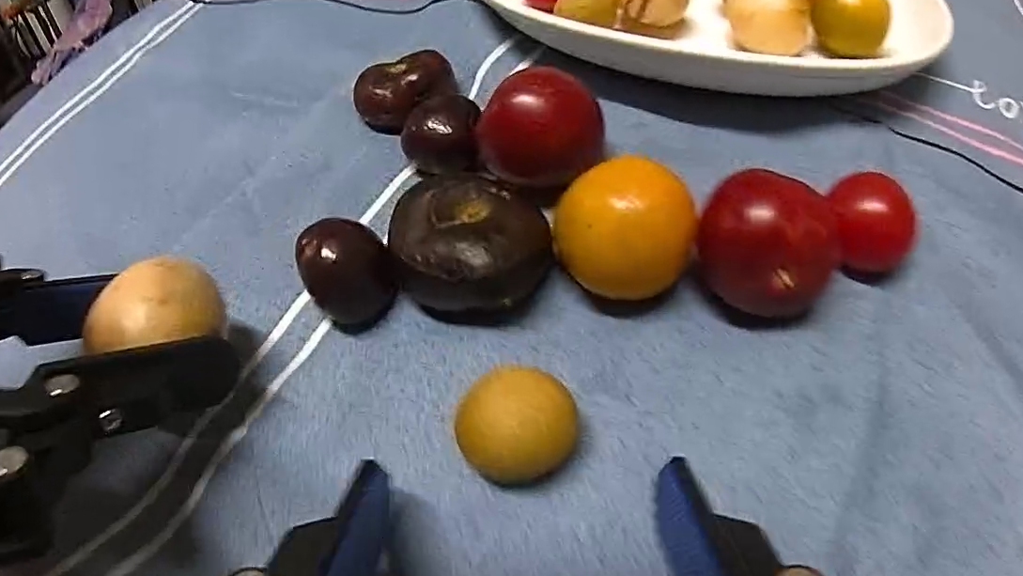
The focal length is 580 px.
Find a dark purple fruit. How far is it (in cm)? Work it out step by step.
Location: (343, 260)
Edge pixels: (312, 296), (382, 241)
Size in the image = √((382 − 312)² + (296 − 241)²) = 89 px
Actual size ≈ 2.4 cm
Depth = focal length × actual size / size in the image = 580 × 2.4 / 89 = 15.6 cm
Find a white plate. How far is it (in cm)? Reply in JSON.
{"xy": [698, 56], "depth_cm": 17.6}
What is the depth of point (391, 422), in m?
0.142
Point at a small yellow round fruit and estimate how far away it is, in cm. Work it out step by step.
Location: (515, 422)
Edge pixels: (467, 460), (566, 389)
Size in the image = √((566 − 467)² + (460 − 389)²) = 122 px
Actual size ≈ 2.6 cm
Depth = focal length × actual size / size in the image = 580 × 2.6 / 122 = 12.4 cm
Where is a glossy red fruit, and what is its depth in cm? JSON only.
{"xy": [766, 239], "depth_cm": 13.0}
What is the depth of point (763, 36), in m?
0.201
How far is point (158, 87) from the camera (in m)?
0.282
